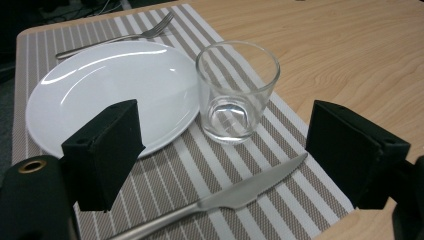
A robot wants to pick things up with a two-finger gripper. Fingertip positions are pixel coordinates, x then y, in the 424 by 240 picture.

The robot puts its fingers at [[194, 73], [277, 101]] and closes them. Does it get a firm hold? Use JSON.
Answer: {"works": true}

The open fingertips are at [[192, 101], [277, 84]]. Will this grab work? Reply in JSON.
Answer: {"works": true}

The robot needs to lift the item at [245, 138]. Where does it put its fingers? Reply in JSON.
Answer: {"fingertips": [[190, 80], [279, 93]]}

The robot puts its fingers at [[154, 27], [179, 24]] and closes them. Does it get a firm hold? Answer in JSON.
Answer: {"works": false, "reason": "slips"}

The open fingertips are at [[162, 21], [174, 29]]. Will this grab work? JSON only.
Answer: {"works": true}

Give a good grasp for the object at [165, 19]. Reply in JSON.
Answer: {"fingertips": [[160, 18], [173, 34]]}

